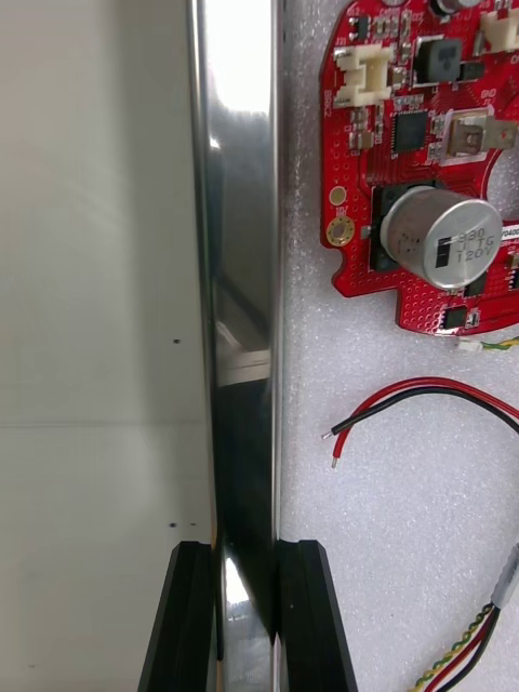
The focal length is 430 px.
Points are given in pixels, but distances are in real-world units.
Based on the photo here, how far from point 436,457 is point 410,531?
31mm

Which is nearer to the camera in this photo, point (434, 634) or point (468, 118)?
point (468, 118)

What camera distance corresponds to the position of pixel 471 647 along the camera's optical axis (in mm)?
182

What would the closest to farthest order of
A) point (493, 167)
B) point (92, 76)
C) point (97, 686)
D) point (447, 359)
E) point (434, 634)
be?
point (92, 76)
point (493, 167)
point (447, 359)
point (97, 686)
point (434, 634)

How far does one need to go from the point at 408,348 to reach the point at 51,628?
5.67 inches

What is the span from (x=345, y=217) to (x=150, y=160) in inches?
1.87

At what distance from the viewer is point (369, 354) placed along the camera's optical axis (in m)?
0.122

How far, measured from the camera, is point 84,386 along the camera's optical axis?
4.34 inches

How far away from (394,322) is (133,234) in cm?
7.3

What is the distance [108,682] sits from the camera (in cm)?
15.0

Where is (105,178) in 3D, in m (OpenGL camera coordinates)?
(-0.032, 0.037, -0.094)

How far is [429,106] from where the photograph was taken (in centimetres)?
9.9

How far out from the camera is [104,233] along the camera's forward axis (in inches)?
3.85

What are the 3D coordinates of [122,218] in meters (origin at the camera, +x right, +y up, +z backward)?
(-0.029, 0.029, -0.097)

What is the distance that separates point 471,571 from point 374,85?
0.171m

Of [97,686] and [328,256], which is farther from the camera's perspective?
[97,686]

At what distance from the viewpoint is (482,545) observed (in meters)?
0.159

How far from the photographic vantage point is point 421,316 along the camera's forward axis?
11.6 cm

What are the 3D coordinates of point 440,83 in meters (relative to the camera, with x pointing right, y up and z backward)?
(0.044, 0.060, -0.097)

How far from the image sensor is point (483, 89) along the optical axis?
0.325ft

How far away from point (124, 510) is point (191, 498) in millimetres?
20

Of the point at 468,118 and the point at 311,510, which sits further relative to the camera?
the point at 311,510

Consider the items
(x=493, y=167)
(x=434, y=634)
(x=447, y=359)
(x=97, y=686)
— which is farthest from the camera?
(x=434, y=634)
